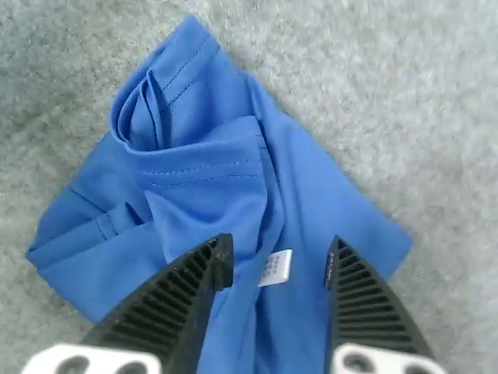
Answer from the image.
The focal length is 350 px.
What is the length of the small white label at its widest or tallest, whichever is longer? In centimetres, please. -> 1.9 centimetres
